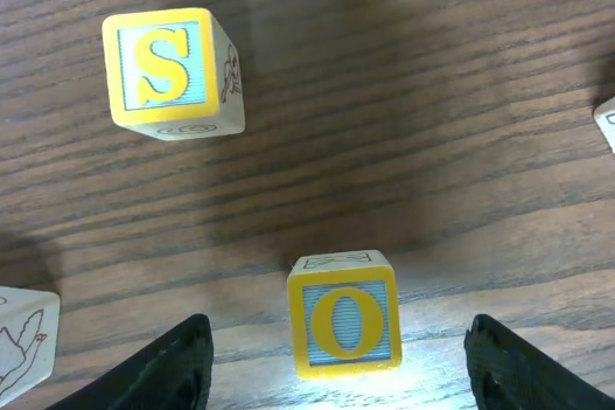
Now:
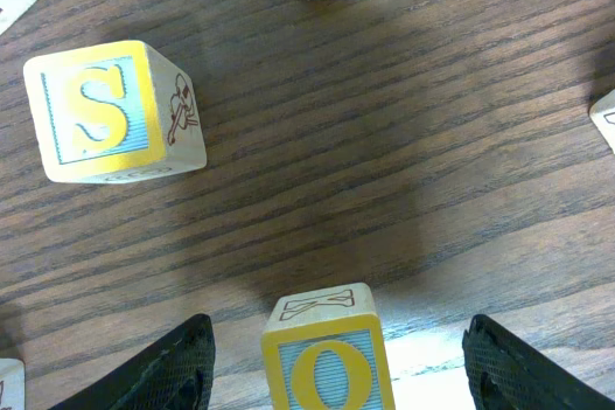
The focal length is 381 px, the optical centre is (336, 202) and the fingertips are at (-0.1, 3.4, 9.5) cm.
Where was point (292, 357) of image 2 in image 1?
[314, 299]
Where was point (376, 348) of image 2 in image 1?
[389, 298]
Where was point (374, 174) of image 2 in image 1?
[394, 153]
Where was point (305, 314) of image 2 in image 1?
[327, 265]
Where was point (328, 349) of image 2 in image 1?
[346, 295]
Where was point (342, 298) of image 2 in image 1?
[359, 257]
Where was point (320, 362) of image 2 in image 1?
[338, 306]
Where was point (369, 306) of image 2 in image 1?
[385, 262]
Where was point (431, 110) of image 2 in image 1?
[451, 99]
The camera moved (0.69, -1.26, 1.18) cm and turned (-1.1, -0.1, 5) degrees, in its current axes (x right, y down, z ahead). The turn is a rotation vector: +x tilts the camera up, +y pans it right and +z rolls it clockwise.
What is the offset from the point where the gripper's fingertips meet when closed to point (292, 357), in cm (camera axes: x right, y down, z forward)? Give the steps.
Match in image 1: (314, 299)
Lens distortion: small
With the camera's turn undone = (314, 299) rotated by (1.1, 0.1, -5) degrees = (323, 293)
Shift in y = 293 - 357 = -64 px
Pixels from centre = 293 - 202 = 91 px
Depth = (focal length * move down - pixels from centre * move ahead) / shift = (381 * (-1.26) - 91 * 1.18) / (-64) = (-480.06 - 107.38) / (-64) = -587.44 / (-64) = 9.2 cm
Right of the camera = (x - centre x) * depth / focal length = (292 - 336) * 9.2 / 381 = -1.1 cm
Down from the camera = (y - centre y) * depth / focal length = (357 - 202) * 9.2 / 381 = 3.7 cm
From the fingertips = (right, down, depth) - fingertips = (-1.1, 3.7, 9.2) - (-0.1, 3.4, 9.5) = (-1.0, 0.3, -0.3) cm
Would the fingertips close on that exact spot? yes
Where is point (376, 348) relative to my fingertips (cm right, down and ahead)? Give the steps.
Match in image 1: (389, 298)
Lens distortion: small
With the camera's turn undone = (389, 298) rotated by (1.1, 0.1, -5) degrees = (397, 285)
Shift in y = 285 - 348 = -63 px
Pixels from centre = 285 - 202 = 83 px
Depth = (focal length * move down - pixels from centre * move ahead) / shift = (381 * (-1.26) - 83 * 1.18) / (-63) = (-480.06 - 97.94) / (-63) = -578 / (-63) = 9.2 cm
Right of the camera = (x - centre x) * depth / focal length = (376 - 336) * 9.2 / 381 = 1.0 cm
Down from the camera = (y - centre y) * depth / focal length = (348 - 202) * 9.2 / 381 = 3.5 cm
From the fingertips = (right, down, depth) - fingertips = (1.0, 3.5, 9.2) - (-0.1, 3.4, 9.5) = (1.1, 0.1, -0.3) cm
Would the fingertips close on that exact spot? yes
